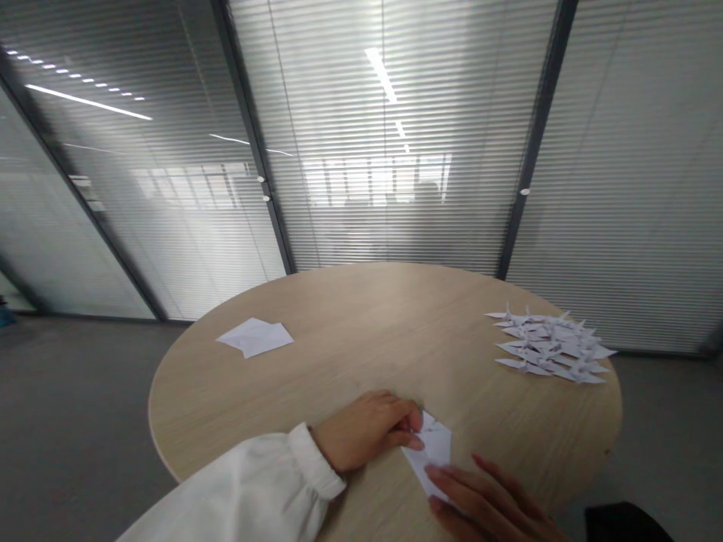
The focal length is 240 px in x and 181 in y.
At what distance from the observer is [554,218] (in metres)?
0.948

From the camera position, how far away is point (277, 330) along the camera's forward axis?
1.709 feet

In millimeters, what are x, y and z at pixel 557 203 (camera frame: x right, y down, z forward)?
(797, -365, 923)

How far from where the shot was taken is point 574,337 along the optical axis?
0.421m

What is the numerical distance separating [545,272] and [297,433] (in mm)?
1210

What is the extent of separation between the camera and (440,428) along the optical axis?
28.6cm

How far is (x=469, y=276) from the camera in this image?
76.3 cm

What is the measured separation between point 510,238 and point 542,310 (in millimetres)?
658

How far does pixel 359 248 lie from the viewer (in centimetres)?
221.8

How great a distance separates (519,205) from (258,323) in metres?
1.096

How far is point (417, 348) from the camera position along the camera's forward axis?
17.18 inches

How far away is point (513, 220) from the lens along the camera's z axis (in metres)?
0.979

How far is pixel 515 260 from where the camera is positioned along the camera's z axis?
1.064 m

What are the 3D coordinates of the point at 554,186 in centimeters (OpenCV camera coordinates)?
(76.4, -44.7, 89.7)

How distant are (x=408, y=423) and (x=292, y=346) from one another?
26.8 cm

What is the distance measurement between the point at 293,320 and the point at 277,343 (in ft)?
0.278

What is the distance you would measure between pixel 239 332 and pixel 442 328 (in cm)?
42.1

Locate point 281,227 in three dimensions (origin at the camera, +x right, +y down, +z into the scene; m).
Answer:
(-0.399, -0.293, 1.247)
